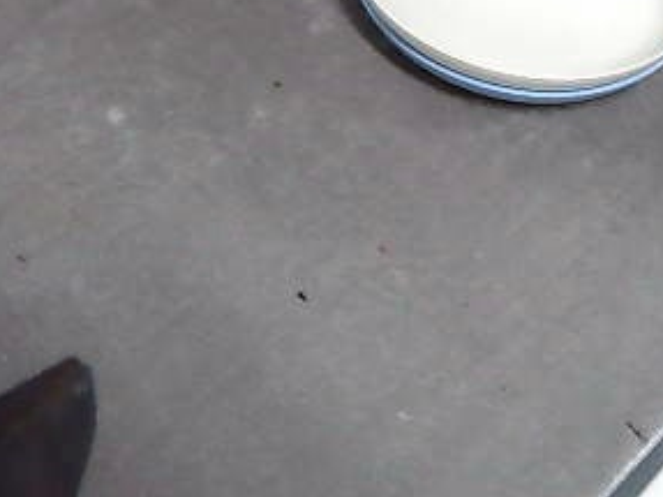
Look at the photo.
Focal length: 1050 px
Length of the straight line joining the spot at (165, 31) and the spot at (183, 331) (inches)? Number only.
6.8
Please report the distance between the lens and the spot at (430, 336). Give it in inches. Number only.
18.8
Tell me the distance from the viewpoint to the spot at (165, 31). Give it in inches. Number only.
22.0
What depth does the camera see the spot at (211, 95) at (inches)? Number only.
21.2
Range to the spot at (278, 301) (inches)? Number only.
19.1
